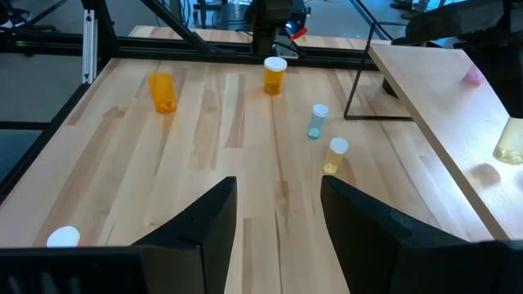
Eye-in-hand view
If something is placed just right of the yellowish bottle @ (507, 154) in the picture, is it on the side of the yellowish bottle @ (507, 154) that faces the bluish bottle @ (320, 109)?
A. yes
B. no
B
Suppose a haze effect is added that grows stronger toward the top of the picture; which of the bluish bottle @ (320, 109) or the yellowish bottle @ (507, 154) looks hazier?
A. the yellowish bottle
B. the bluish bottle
B
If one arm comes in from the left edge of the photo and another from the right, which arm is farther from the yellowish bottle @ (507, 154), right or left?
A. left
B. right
A
